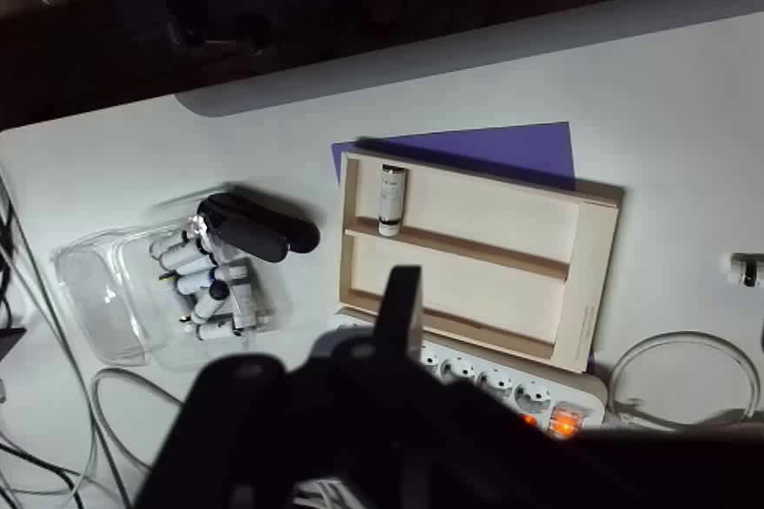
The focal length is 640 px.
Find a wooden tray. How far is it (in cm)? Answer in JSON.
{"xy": [506, 240], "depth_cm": 66.4}
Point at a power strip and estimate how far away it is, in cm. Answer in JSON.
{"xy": [557, 398], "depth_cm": 66.6}
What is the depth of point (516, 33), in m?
0.613
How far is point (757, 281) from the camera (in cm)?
59.1
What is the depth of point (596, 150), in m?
0.614
